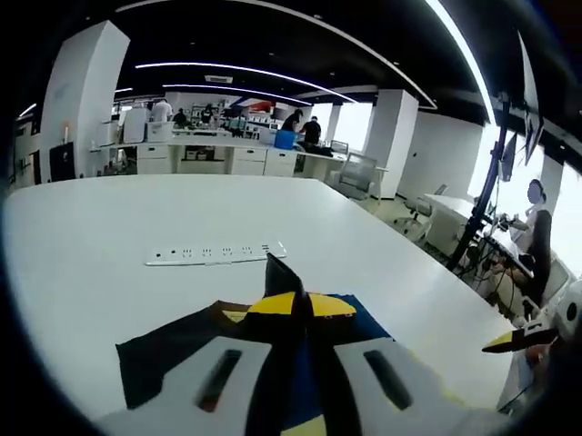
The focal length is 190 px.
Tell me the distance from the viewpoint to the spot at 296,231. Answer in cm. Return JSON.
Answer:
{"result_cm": 50.6}
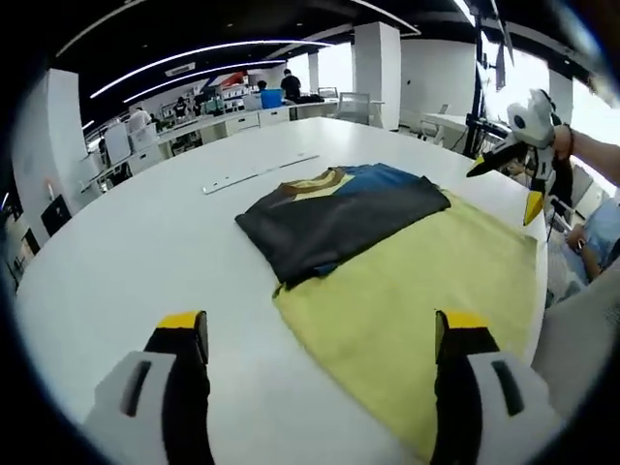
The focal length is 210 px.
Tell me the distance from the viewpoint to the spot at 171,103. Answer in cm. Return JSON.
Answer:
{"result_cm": 392.2}
